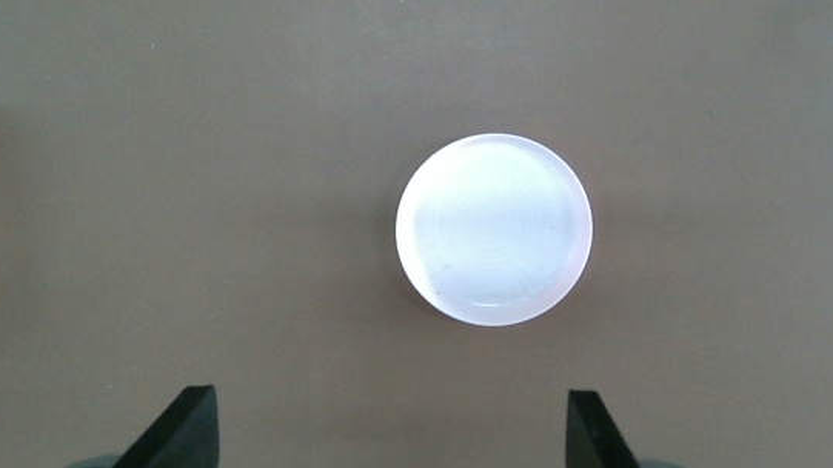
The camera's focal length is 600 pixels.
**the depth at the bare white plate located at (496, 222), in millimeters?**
I'd say 575mm.

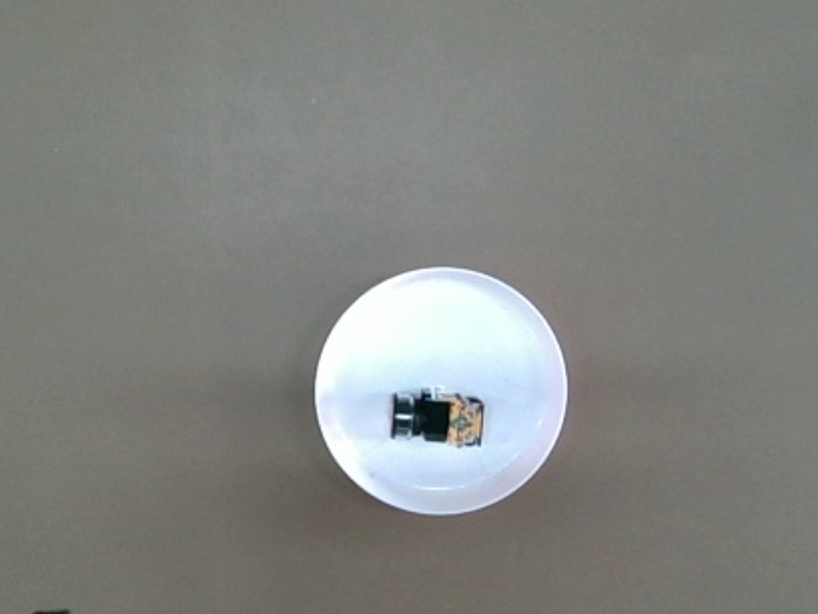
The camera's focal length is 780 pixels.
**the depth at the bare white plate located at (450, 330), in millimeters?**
I'd say 579mm.

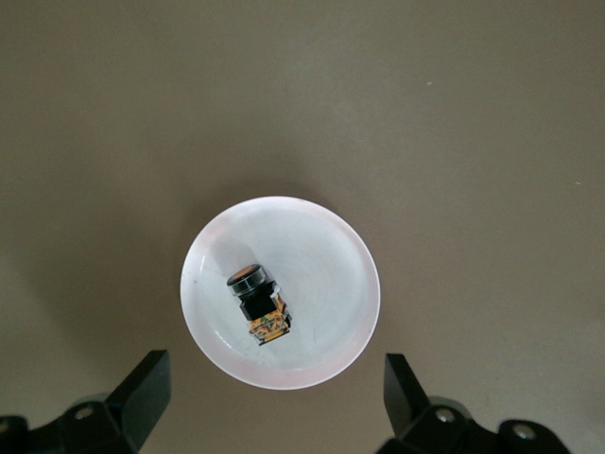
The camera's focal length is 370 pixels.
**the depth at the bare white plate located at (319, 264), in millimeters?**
I'd say 342mm.

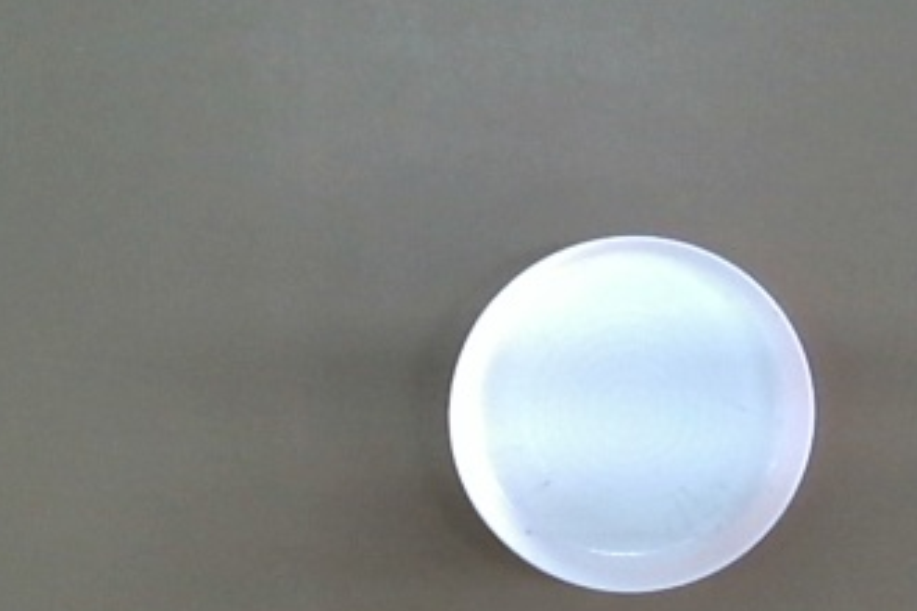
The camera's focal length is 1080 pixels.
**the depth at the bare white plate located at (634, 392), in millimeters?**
I'd say 558mm.

